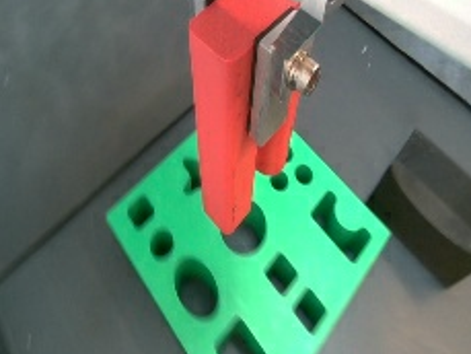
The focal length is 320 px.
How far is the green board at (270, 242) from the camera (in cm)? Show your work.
Physical size ≈ 23.0 cm
Edges: (174, 330), (340, 179)
Size in pixels = √((340 − 174)² + (330 − 179)²) = 224 px
Depth = focal length × physical size ÷ size in pixels = 320 × 23.0 ÷ 224 = 32.9 cm
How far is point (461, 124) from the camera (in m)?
0.49
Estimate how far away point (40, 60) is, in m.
0.38
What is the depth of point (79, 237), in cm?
40.6
